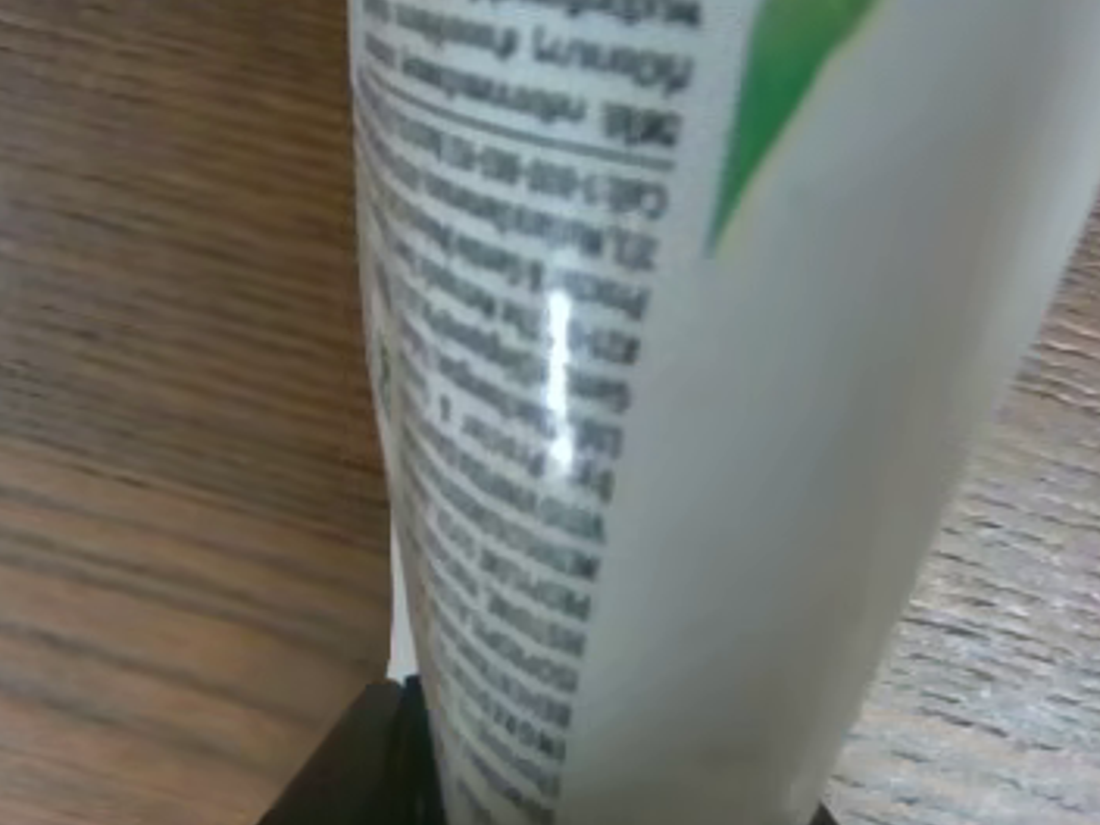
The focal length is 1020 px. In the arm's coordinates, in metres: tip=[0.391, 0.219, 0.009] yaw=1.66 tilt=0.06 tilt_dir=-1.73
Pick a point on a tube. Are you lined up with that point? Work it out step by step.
Tube: pixel (670, 523)
Spot straight below the gripper: (540, 619)
Error right in the picture ≈ 0.009 m
Error up in the picture ≈ 0.037 m
Picture right, in the arm's axes = (cos(yaw), sin(yaw)) = (cos(1.66), sin(1.66)) = (-0.089, 0.996)
Picture up, in the arm's axes = (-sin(yaw), cos(yaw)) = (-0.996, -0.089)
Move = error right × picture right + error up × picture up = 0.009 × (-0.089, 0.996) + 0.037 × (-0.996, -0.089) = (-0.038, 0.006) m
Goal = tip + move = (0.391, 0.219) + (-0.038, 0.006) = (0.353, 0.225) m
Length of the move = √((-0.038)² + 0.006²) = 0.038 m
Lined up (within 0.02 m)? 0.038 ≥ 0.02, so no
